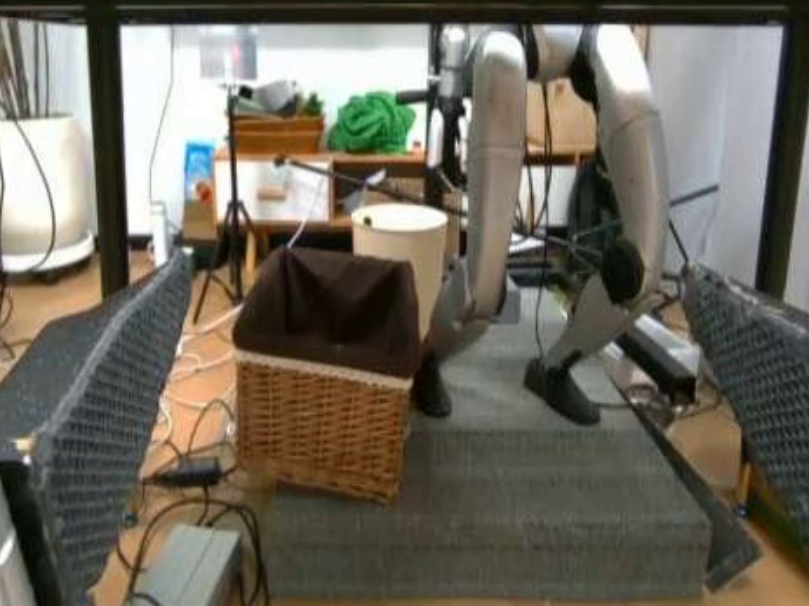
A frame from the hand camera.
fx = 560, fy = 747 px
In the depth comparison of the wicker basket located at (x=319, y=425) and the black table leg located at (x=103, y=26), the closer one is the black table leg.
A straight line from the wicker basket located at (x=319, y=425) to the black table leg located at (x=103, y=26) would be 58.6 centimetres long.
